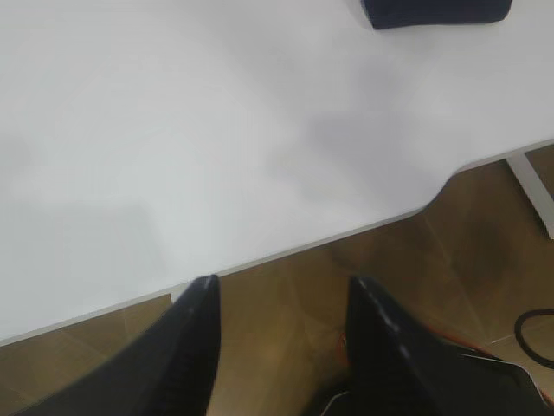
Please tell me the depth of the point at (9, 208) as seen from the camera.
A. 73 mm
B. 346 mm
C. 34 mm
D. 159 mm
Answer: B
Estimate how far the point at (412, 140) lies from the point at (9, 208) in the physical scene.
A. 346 mm
B. 1126 mm
C. 2031 mm
D. 624 mm
Answer: A
the point at (412, 140) further from lens than the point at (215, 289)
A. Yes
B. No
Answer: A
How far into the scene is the point at (551, 174), counting from the camera?
A. 2403 mm
B. 839 mm
C. 1191 mm
D. 1692 mm
Answer: C
Could you estimate how far the point at (80, 137) is from the camera?
A. 699 mm
B. 372 mm
C. 1311 mm
D. 2460 mm
Answer: B
what is distance of the point at (549, 318) to the camera
A. 762 mm
B. 1096 mm
C. 1577 mm
D. 2268 mm
Answer: B
